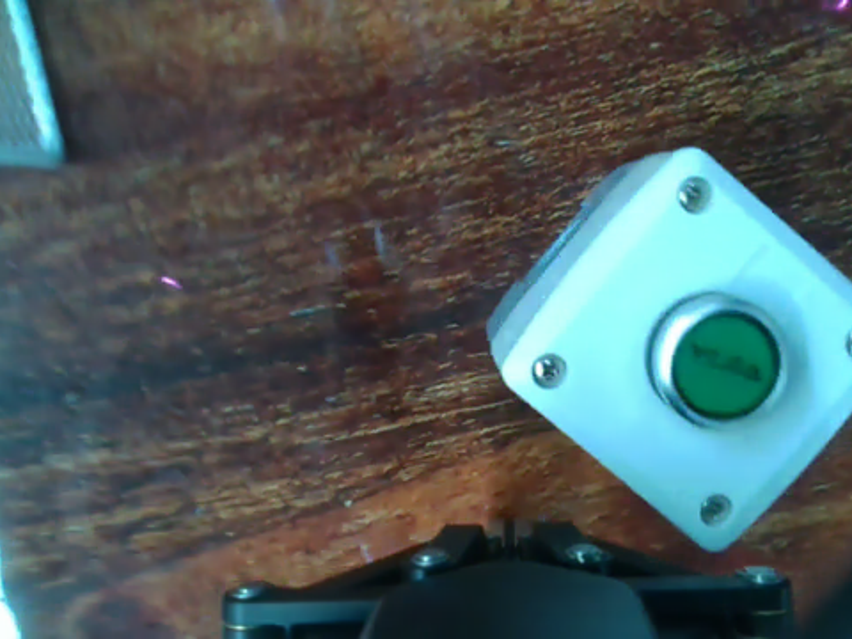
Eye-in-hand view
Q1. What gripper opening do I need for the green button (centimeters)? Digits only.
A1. 2.3

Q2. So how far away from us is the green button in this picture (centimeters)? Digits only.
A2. 17.3

